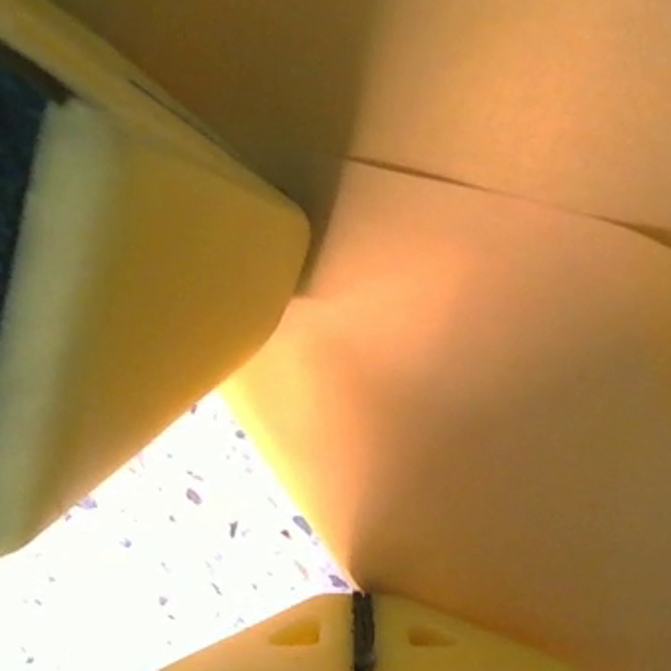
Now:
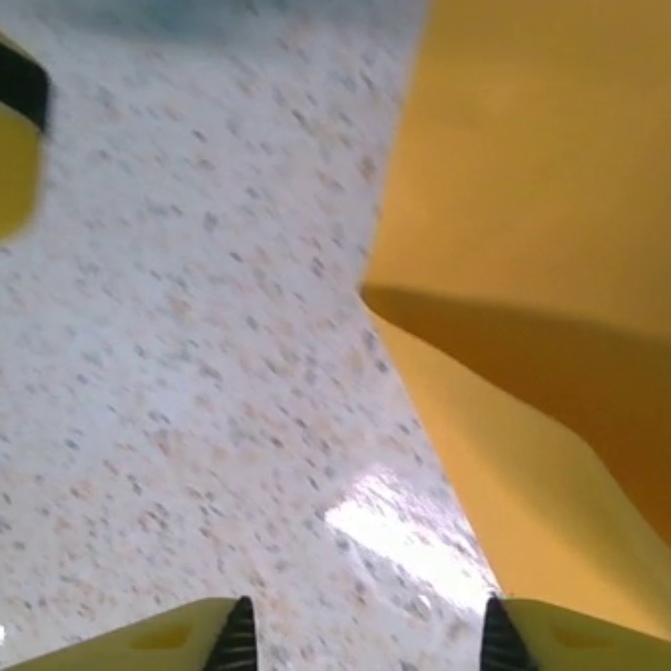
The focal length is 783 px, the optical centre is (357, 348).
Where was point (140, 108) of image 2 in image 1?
out of view
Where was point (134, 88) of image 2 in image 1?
out of view
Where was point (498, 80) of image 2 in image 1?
out of view
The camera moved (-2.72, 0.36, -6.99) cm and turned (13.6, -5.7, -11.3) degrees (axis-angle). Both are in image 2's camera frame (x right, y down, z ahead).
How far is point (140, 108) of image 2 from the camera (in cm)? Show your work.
Same point in image 1: out of view, so can't triangulate
Depth by eye ≈ 20.7 cm
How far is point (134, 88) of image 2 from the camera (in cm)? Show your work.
Same point in image 1: out of view, so can't triangulate
Depth by eye ≈ 20.8 cm
